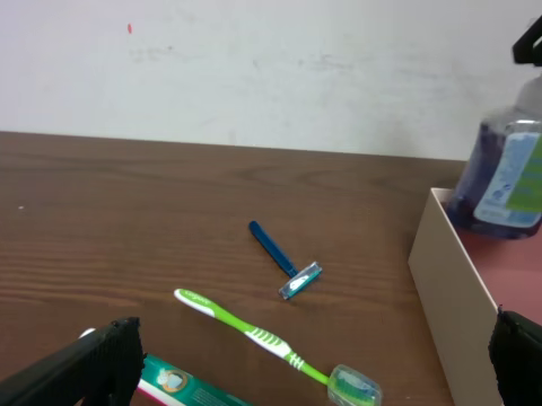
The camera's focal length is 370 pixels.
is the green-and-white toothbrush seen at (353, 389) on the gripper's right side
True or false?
True.
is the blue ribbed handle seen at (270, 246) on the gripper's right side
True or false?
False.
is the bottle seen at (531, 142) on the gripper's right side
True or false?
True.
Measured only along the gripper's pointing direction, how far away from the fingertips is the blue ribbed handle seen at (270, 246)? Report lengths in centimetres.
24.8 cm.
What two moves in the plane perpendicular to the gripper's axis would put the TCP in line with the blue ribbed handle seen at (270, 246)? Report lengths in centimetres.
4.1 cm to the left; 13.3 cm down.
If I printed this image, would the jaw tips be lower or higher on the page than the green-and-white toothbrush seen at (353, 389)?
Higher.
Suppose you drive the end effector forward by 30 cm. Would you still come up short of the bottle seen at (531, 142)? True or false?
False.
